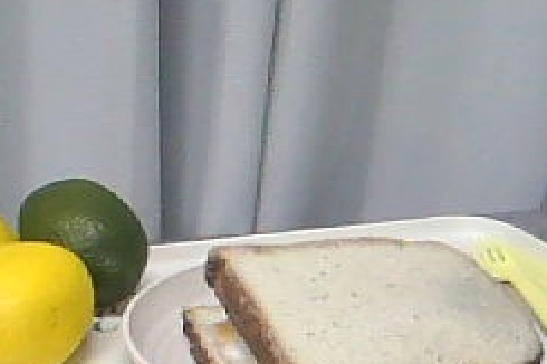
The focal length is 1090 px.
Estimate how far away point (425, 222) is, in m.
0.710
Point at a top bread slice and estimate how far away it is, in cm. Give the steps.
Location: (367, 327)
Opposite edges: (239, 333), (534, 323)
Size in pixels = √((534 - 239)² + (333 - 323)²) = 295 px
Physical size ≈ 14.0 cm
Depth = focal length · physical size / size in pixels = 1090 · 14.0 / 295 = 51.7 cm
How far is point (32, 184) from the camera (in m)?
0.701
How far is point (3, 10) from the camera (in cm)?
66.1
